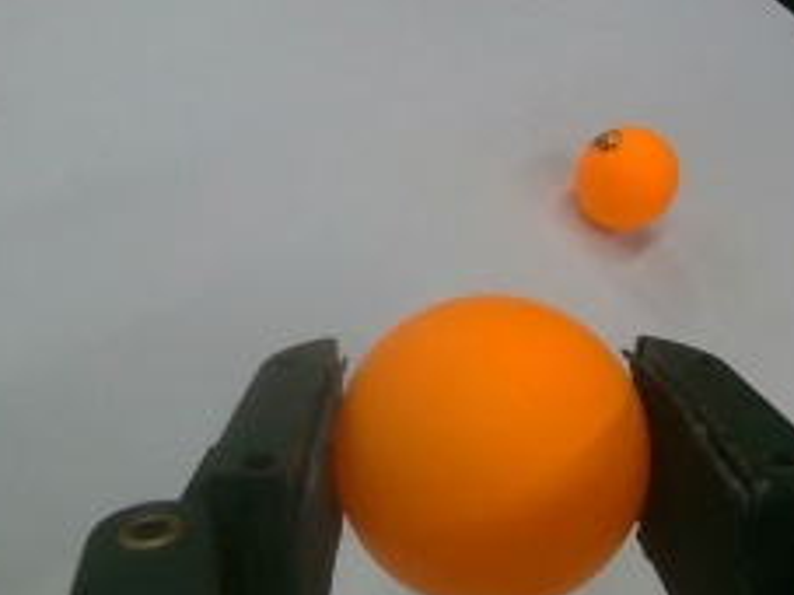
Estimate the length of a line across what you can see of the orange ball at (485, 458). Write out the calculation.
Actual size ≈ 3.5 cm
Edges: (381, 563), (601, 343)
Size in pixels = √((601 − 381)² + (563 − 343)²) = 311 px
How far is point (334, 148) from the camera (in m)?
0.29
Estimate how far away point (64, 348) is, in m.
0.21
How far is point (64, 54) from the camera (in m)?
0.28
